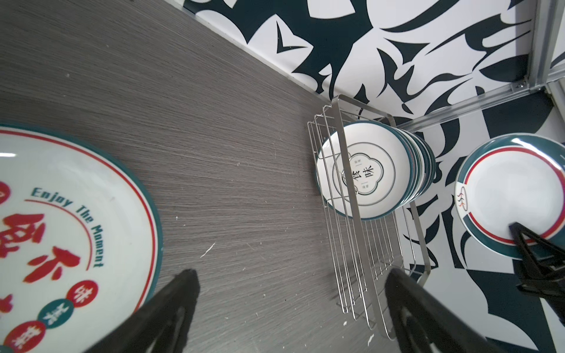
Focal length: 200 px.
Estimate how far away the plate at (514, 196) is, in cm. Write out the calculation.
Actual size ~ 19.7 cm
Opposite edges: (509, 134), (509, 256)
Size in pixels = 256 - 134 = 122 px
Distance from the camera = focal length * actual size / size in pixels = 200 * 19.7 / 122 = 32.3 cm
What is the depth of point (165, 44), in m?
0.279
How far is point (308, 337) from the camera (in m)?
0.341
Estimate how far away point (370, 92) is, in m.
0.589
